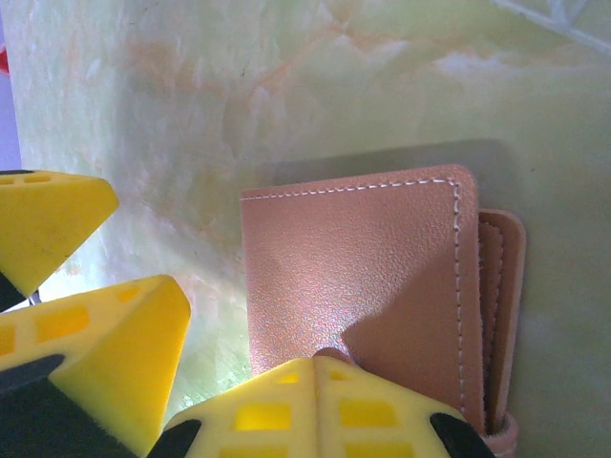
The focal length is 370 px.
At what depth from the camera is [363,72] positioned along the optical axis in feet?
0.304

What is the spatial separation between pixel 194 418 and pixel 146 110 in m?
0.161

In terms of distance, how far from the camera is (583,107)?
0.063m

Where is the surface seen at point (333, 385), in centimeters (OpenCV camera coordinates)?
(0.5, 3.1, 7.4)

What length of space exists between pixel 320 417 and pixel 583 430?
0.050 m

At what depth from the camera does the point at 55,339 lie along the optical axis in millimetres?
75

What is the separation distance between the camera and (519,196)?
0.235ft

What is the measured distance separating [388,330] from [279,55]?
8.5 cm

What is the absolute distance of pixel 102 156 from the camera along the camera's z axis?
237 millimetres

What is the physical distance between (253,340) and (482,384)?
2.81 inches

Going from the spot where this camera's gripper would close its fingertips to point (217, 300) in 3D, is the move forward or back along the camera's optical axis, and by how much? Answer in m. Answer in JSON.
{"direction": "forward", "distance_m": 0.066}

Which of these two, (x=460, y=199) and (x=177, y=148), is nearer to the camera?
(x=460, y=199)

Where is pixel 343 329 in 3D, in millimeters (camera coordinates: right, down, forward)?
(9, 25, 94)

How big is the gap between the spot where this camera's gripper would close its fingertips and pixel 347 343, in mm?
11

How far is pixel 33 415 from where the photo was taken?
0.066 metres

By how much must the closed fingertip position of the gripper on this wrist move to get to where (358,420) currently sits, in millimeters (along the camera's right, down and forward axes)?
(8, 0, -23)

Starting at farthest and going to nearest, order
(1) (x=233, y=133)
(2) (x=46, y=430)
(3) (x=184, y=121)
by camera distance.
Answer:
(3) (x=184, y=121), (1) (x=233, y=133), (2) (x=46, y=430)

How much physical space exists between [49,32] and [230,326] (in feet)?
0.946

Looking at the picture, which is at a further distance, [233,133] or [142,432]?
[233,133]

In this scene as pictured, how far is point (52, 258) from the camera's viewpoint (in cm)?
16.9

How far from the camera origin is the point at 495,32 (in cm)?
7.1

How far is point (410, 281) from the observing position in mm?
80

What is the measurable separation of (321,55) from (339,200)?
4.2 cm

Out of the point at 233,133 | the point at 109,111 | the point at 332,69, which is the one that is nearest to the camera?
the point at 332,69

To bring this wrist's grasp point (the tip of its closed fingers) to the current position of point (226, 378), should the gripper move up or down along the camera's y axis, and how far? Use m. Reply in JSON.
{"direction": "down", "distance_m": 0.029}

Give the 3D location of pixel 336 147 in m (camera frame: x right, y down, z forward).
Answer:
(0.008, -0.022, 0.102)

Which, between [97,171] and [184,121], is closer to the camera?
[184,121]
